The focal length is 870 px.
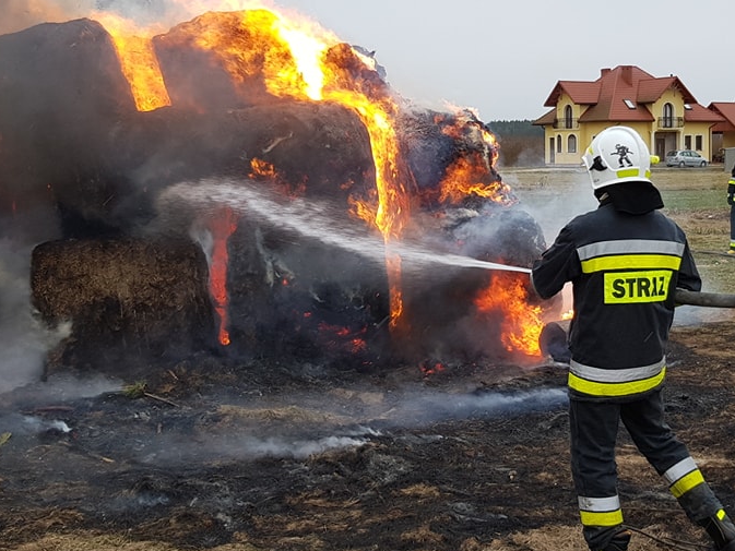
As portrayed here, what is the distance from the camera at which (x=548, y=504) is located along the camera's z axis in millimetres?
5709

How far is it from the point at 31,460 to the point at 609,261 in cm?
471

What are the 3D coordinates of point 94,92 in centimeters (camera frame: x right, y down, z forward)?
(-298, -202, 985)

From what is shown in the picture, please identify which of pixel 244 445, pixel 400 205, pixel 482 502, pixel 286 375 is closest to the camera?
pixel 482 502

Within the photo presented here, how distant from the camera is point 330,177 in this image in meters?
9.59

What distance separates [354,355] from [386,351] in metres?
0.36

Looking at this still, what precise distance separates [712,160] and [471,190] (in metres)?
58.4

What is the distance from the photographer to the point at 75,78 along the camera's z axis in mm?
9808

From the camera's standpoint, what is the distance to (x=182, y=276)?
930 cm

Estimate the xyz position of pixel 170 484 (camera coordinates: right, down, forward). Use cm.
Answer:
(-136, 146, 626)

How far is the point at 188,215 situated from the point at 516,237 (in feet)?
12.9

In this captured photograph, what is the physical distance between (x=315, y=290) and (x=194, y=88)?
9.66 ft

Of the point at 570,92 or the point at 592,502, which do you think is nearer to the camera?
the point at 592,502

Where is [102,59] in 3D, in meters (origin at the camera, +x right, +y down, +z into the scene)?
(-2.92, -2.40, 9.90)

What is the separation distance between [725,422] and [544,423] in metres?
1.58

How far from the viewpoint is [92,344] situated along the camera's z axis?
929cm

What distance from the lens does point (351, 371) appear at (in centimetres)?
932

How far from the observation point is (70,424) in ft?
25.2

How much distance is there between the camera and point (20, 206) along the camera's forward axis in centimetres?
1013

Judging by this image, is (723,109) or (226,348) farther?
(723,109)

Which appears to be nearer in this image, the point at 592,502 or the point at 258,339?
the point at 592,502

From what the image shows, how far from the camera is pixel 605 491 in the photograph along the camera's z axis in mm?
4536

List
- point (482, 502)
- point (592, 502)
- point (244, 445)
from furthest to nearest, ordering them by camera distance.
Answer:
point (244, 445) → point (482, 502) → point (592, 502)
